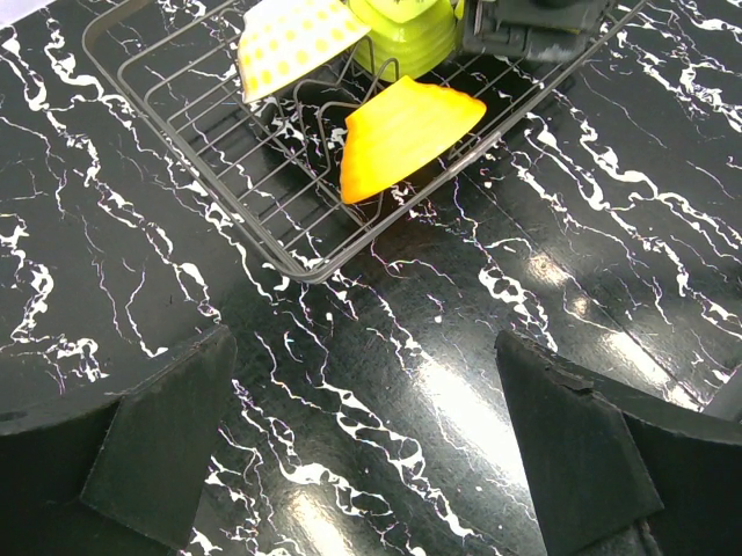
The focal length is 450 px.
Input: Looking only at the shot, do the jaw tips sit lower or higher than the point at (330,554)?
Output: higher
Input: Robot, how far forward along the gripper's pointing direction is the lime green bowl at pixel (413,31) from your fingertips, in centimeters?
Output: 33.1
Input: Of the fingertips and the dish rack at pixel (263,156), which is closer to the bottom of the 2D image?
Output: the fingertips
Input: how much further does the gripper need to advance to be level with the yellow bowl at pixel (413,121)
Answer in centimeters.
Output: 19.6
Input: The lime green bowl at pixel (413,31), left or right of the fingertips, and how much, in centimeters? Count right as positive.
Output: 3.4
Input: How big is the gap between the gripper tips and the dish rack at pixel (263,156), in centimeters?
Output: 31.6
